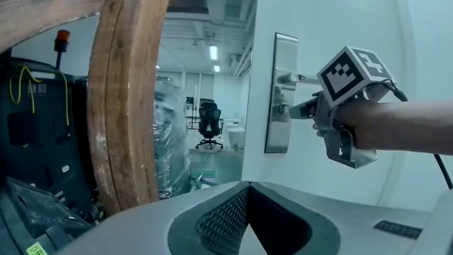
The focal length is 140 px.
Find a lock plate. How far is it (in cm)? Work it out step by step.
Pixel: (280, 92)
Edge pixels: (277, 153), (288, 35)
Size in the image = sqrt((288 - 277)**2 + (153 - 35)**2) = 119 px
Physical size ~ 32.6 cm
Distance = focal length * physical size / size in the image = 140 * 32.6 / 119 = 38.4 cm
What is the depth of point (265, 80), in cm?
35.9
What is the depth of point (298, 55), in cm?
37.0
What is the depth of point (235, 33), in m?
2.681
